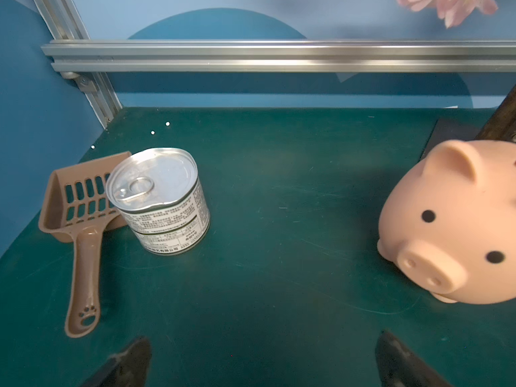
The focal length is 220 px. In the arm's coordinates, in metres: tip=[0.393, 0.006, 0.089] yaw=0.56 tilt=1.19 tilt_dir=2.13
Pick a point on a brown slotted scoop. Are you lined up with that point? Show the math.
Brown slotted scoop: pixel (82, 229)
Where the gripper would land if it went straight down: (263, 361)
Offset right in the picture ≈ -0.159 m
Offset up in the picture ≈ 0.089 m
Picture right, in the arm's axes = (cos(yaw), sin(yaw)) = (cos(0.56), sin(0.56)) = (0.847, 0.531)
Picture up, in the arm's axes = (-sin(yaw), cos(yaw)) = (-0.531, 0.847)
Move = offset right × picture right + offset up × picture up = -0.159 × (0.847, 0.531) + 0.089 × (-0.531, 0.847) = (-0.182, -0.009) m
New position = tip + move = (0.393, 0.006) + (-0.182, -0.009) = (0.211, -0.003) m
Distance to move = √((-0.182)² + (-0.009)²) = 0.182 m
Lined up (within 0.02 m)? 0.182 ≥ 0.02, so no
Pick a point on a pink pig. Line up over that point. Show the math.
Pink pig: pixel (486, 229)
Where the gripper would land if it went straight down: (263, 361)
Offset right in the picture ≈ 0.123 m
Offset up in the picture ≈ 0.043 m
Picture right, in the arm's axes = (cos(yaw), sin(yaw)) = (cos(0.56), sin(0.56)) = (0.847, 0.531)
Picture up, in the arm's axes = (-sin(yaw), cos(yaw)) = (-0.531, 0.847)
Move = offset right × picture right + offset up × picture up = 0.123 × (0.847, 0.531) + 0.043 × (-0.531, 0.847) = (0.081, 0.102) m
New position = tip + move = (0.393, 0.006) + (0.081, 0.102) = (0.474, 0.108) m
Distance to move = √(0.081² + 0.102²) = 0.130 m
Already lined up (within 0.02 m)? 0.130 ≥ 0.02, so no
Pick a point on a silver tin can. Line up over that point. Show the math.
Silver tin can: pixel (159, 198)
Where the gripper would land if it went straight down: (263, 361)
Offset right in the picture ≈ -0.079 m
Offset up in the picture ≈ 0.089 m
Picture right, in the arm's axes = (cos(yaw), sin(yaw)) = (cos(0.56), sin(0.56)) = (0.847, 0.531)
Picture up, in the arm's axes = (-sin(yaw), cos(yaw)) = (-0.531, 0.847)
Move = offset right × picture right + offset up × picture up = -0.079 × (0.847, 0.531) + 0.089 × (-0.531, 0.847) = (-0.114, 0.033) m
New position = tip + move = (0.393, 0.006) + (-0.114, 0.033) = (0.279, 0.039) m
Distance to move = √((-0.114)² + 0.033²) = 0.119 m
Already lined up (within 0.02 m)? 0.119 ≥ 0.02, so no
